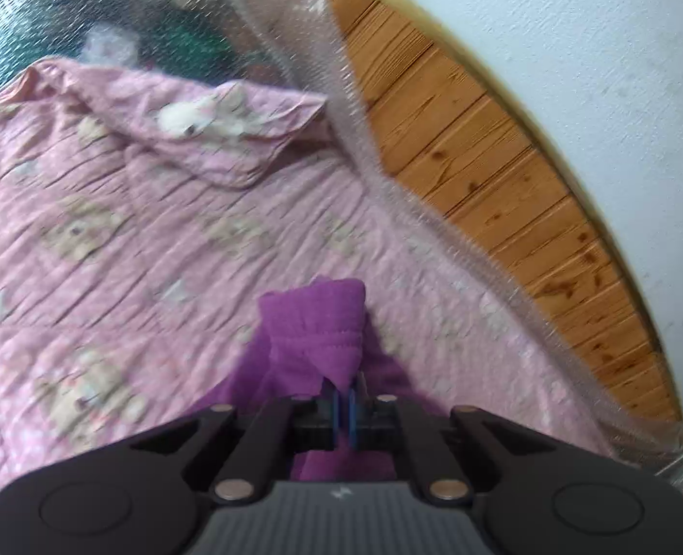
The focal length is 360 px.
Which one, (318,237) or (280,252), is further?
(318,237)

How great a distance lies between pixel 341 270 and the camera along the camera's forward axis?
0.36 meters

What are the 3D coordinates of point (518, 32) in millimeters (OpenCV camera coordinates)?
(215, -306, 327)

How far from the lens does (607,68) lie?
1.006ft

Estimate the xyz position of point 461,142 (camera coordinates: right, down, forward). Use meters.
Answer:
(0.157, -0.179, 0.433)

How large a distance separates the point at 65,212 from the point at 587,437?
34.51 inches

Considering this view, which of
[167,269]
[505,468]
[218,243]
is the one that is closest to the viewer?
[505,468]

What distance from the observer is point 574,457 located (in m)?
0.06

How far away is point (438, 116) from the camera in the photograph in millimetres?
422

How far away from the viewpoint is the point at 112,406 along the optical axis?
0.17 meters

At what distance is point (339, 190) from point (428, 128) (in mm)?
147

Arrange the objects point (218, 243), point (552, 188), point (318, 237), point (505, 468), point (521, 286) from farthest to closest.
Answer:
point (521, 286) → point (552, 188) → point (318, 237) → point (218, 243) → point (505, 468)

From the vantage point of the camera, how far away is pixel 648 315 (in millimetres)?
471

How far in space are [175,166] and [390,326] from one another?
0.854 ft

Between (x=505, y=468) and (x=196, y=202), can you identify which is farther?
(x=196, y=202)

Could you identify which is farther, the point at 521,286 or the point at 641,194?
the point at 521,286

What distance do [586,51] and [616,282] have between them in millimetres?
362

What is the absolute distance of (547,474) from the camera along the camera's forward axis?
0.06m

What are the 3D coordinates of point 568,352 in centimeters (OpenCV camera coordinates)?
(41.4, 13.1, 55.2)

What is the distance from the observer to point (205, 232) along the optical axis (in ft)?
0.92

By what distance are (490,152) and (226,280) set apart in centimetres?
36.8

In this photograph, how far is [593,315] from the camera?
51.1 cm

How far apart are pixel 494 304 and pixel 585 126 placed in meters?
0.30
